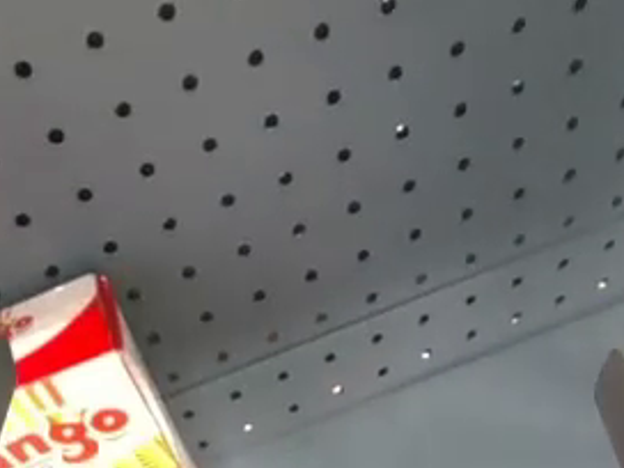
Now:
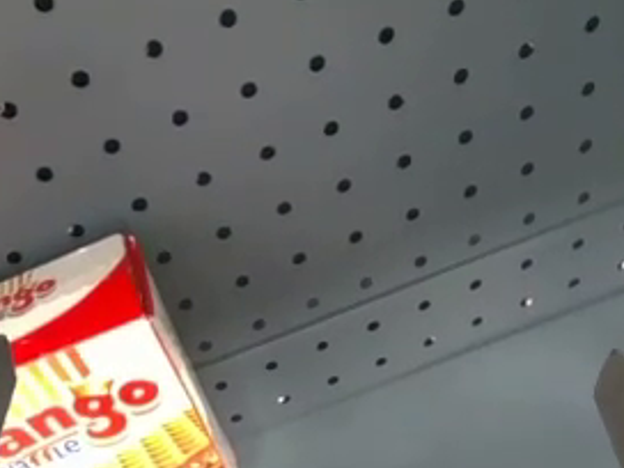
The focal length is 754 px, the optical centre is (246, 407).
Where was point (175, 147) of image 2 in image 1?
[143, 196]
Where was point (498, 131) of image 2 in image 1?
[440, 180]
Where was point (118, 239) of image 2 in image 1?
[91, 279]
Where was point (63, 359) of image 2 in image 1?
[39, 389]
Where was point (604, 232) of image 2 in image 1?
[540, 271]
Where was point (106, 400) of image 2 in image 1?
[79, 427]
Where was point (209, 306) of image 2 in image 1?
[176, 339]
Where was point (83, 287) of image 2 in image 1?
[59, 323]
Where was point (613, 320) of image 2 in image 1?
[552, 350]
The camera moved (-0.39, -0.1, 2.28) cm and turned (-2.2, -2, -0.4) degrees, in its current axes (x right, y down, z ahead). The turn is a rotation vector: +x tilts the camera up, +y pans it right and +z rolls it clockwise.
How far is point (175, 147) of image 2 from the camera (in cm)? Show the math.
In image 1: (143, 196)
Lens distortion: small
With the camera's turn undone = (143, 196) rotated by (2.2, 2, 0.4) degrees = (170, 165)
Disparity in y = 165 - 147 = 18 px
Pixels from centre = 165 - 407 = -242 px
Depth = (focal length · move down - pixels from centre · move ahead) / disparity = (754 · (-0.1) - (-242) · 2.28) / 18 = (-75.4 - (-551.76)) / 18 = 476.36 / 18 = 26.5 cm
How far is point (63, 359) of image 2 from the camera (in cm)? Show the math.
In image 1: (39, 389)
Lens distortion: small
With the camera's turn undone = (39, 389) rotated by (2.2, 2, 0.4) degrees = (67, 359)
Disparity in x = 67 - 63 = 4 px, too small to triangulate
Depth by eye ≈ 24.8 cm
